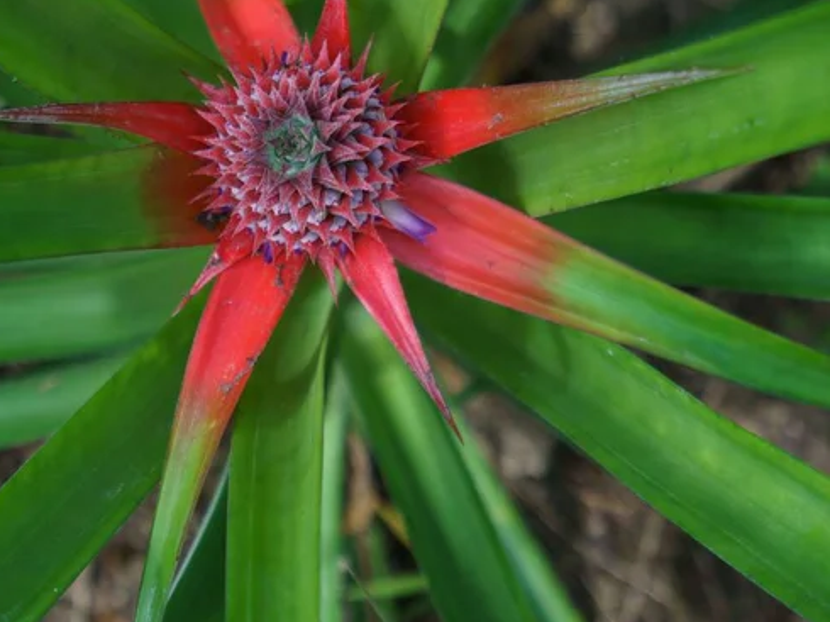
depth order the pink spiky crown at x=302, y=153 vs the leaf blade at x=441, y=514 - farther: The leaf blade.
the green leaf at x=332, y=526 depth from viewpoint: 56.5 cm.
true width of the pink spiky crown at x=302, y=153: 6.1 cm.
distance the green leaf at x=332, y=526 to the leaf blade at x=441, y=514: 10.9 cm.
